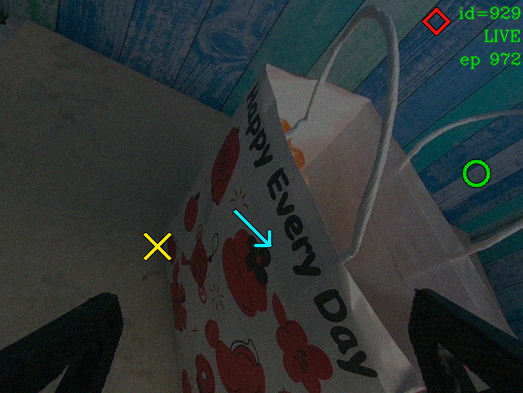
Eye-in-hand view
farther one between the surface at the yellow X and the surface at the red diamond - The surface at the red diamond.
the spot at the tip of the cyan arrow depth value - 19 cm.
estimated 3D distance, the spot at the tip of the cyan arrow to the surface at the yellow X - 24 cm.
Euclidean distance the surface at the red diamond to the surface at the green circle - 41 cm.
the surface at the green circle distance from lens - 75 cm.
